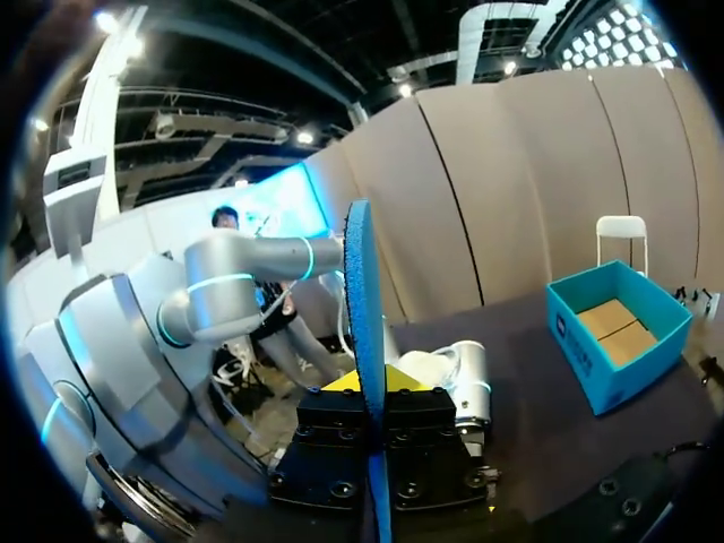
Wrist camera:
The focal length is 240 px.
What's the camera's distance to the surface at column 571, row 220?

Depth: 1.28 m.

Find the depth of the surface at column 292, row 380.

1.64 m or so.

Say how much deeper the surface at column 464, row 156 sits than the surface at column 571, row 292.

Around 0.79 m, I think.

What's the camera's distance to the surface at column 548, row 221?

Close to 1.42 m.

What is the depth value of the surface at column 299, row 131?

Roughly 4.46 m.

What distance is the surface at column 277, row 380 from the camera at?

The surface at column 277, row 380 sits about 2.25 m away.

